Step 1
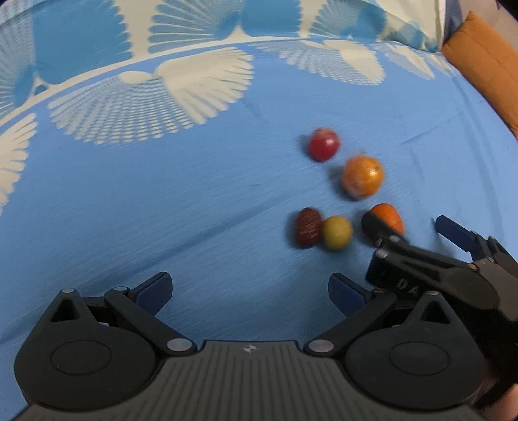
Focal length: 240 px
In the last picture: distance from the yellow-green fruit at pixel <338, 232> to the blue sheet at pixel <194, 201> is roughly 11.2 cm
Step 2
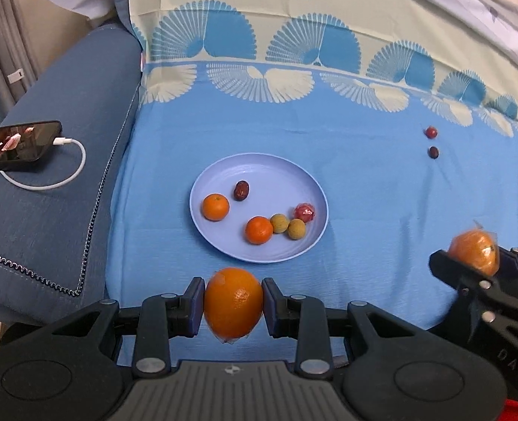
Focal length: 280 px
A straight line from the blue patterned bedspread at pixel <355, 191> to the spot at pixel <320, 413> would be 45.9 cm long.
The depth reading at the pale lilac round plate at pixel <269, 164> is 46.8 cm.
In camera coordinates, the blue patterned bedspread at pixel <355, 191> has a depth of 47.0 cm.
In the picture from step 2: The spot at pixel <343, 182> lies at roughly 48.3 cm from the camera.
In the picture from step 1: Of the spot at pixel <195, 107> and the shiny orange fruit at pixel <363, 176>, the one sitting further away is the spot at pixel <195, 107>.
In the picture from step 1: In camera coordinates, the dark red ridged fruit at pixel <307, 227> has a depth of 17.8 cm.
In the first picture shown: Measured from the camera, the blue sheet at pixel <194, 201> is 18.4 cm away.
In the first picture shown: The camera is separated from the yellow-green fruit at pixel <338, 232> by 17.1 cm.
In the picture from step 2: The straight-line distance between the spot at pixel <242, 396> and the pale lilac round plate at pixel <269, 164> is 43.4 cm.
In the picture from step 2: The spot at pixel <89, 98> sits 36.1 cm from the camera.
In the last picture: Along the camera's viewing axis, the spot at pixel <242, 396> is 5.0 cm out.
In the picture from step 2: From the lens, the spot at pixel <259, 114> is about 58.3 cm away.
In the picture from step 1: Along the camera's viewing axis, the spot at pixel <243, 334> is 14.5 cm out.
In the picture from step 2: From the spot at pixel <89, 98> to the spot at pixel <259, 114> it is 35.0 cm.
